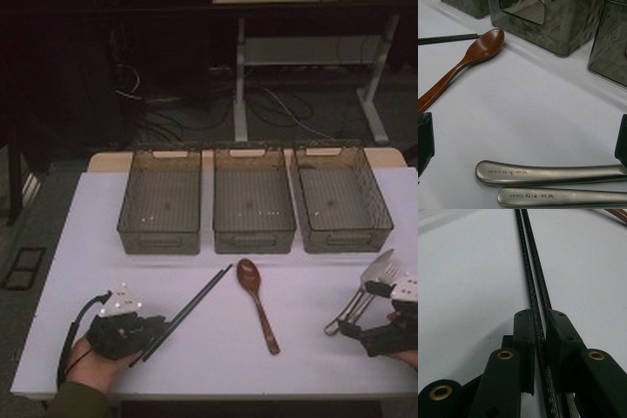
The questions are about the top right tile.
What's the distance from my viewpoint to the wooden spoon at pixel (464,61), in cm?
It's about 23.1cm away.
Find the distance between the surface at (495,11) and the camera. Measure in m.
It's roughly 0.284m from the lens.
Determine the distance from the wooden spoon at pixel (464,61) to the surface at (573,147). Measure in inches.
6.3in
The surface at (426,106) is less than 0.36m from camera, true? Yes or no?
yes
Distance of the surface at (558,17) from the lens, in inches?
The depth is 8.6in.
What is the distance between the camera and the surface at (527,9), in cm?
About 34.7cm.
